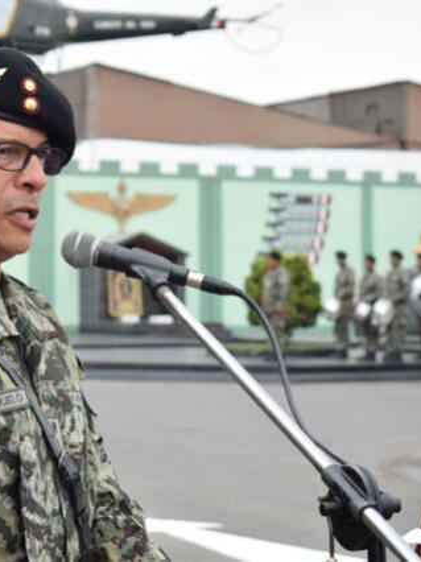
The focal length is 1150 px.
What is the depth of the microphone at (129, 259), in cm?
225.0
